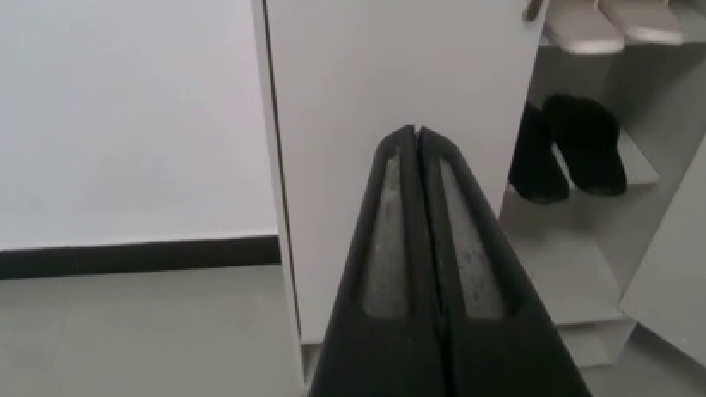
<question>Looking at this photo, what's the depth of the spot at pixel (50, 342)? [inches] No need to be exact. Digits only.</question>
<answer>39</answer>
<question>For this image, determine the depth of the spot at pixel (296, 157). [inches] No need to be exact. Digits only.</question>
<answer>24</answer>
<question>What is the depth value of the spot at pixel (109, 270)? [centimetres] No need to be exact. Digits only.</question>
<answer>109</answer>
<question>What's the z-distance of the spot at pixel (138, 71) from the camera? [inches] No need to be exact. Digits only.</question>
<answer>33</answer>
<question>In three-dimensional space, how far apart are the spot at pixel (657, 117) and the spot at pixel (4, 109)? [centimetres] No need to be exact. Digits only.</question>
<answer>96</answer>
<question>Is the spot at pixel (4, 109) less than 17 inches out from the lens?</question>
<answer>no</answer>
